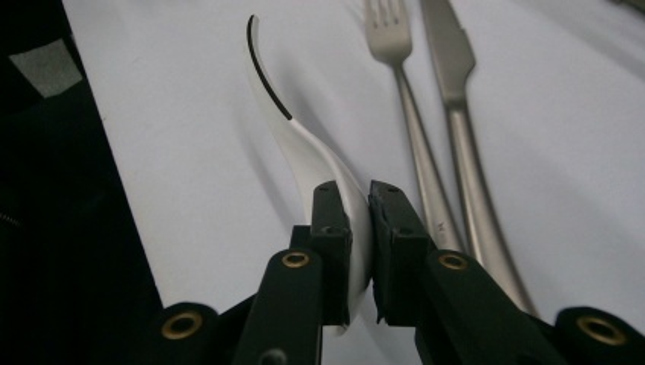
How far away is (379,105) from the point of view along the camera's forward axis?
0.166 metres

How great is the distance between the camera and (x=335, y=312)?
0.245 ft

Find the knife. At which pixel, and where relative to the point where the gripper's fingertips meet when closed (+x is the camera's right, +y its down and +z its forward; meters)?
(458,114), offset (0.055, -0.038, 0.042)

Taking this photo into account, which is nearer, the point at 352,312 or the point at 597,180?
the point at 352,312

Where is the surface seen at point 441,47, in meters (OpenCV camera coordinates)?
(0.063, -0.071, 0.174)

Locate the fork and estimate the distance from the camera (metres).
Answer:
(403, 99), 0.163 metres

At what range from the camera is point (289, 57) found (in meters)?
0.191

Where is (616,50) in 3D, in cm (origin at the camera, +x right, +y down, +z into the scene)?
(14.3, -6.4, 16.0)

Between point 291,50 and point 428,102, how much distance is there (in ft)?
0.280

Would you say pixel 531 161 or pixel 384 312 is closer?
pixel 384 312

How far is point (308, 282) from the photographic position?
62 mm

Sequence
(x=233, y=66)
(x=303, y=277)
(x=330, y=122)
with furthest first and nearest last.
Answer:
1. (x=233, y=66)
2. (x=330, y=122)
3. (x=303, y=277)

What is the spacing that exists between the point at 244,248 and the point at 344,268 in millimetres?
78

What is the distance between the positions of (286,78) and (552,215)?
0.467 ft

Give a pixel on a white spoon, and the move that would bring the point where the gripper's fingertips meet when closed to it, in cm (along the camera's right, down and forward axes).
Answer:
[305,145], offset (-1.5, -1.9, 0.2)

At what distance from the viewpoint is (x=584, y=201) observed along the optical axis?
13.0cm

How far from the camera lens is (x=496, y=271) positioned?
0.123 meters

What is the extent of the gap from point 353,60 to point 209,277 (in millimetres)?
133

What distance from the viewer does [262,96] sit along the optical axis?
131 millimetres

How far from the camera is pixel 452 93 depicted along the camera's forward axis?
16.0 centimetres
